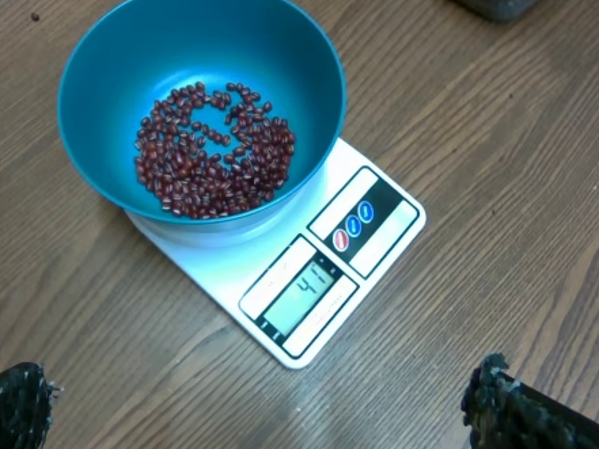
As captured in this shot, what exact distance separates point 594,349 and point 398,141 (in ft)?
0.671

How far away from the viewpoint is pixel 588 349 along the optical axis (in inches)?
12.61

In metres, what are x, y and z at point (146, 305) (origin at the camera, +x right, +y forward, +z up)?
(-0.110, 0.307, -0.058)

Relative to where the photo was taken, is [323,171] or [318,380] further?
[323,171]

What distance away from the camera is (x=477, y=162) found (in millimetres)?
366

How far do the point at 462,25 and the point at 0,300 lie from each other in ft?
1.473

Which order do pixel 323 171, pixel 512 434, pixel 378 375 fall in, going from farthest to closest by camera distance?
pixel 323 171
pixel 378 375
pixel 512 434

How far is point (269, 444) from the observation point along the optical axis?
28.3 centimetres

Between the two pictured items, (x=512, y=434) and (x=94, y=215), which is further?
(x=94, y=215)

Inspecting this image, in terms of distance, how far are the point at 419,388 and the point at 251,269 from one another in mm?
139

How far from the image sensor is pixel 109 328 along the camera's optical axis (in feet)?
0.982

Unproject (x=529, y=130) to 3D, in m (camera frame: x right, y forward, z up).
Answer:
(0.188, 0.380, 0.077)

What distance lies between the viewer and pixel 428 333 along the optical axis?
0.316 m

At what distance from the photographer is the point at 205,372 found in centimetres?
29.5

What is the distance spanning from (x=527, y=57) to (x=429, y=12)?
0.312 ft

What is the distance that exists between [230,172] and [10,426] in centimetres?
23.2

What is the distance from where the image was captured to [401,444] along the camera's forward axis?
11.40 inches

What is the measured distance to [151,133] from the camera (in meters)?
0.304

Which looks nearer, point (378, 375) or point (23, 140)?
point (378, 375)

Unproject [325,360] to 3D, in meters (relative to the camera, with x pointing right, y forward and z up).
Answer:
(0.017, 0.304, -0.094)

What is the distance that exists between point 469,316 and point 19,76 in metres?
0.417

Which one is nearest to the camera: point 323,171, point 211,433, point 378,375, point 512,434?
point 512,434

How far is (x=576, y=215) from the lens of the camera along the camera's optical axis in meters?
0.356
